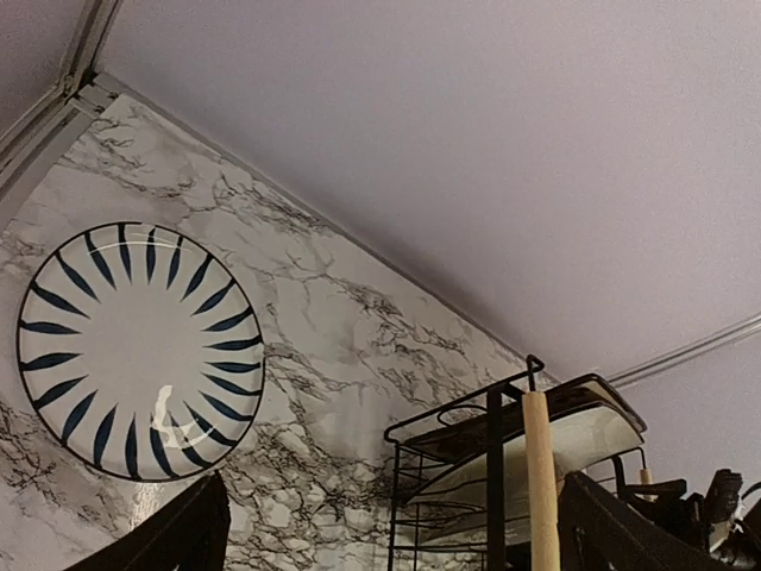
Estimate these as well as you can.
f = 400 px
Left or right of the gripper: the striped plate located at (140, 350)?
(A) right
(B) left
Answer:
B
would 7 centimetres of forward travel leave the gripper short of the striped plate
(A) Yes
(B) No
Answer:
A
